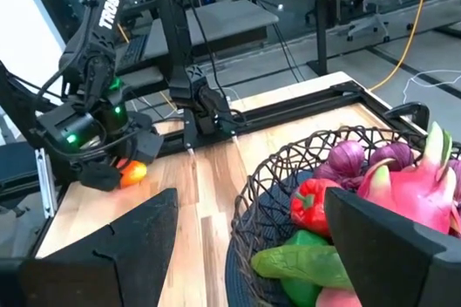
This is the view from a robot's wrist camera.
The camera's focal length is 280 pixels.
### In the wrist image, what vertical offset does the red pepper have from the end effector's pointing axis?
down 0.124m

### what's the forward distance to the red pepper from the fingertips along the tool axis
about 0.203m

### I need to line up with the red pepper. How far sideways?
right 0.084m

